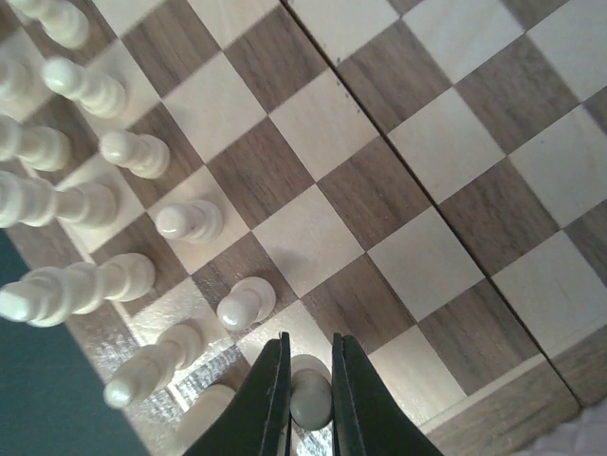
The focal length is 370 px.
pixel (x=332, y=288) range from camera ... 132 mm
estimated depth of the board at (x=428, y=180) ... 128 mm
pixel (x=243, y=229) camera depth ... 137 mm
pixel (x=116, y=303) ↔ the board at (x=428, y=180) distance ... 125 mm
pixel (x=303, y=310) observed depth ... 134 mm
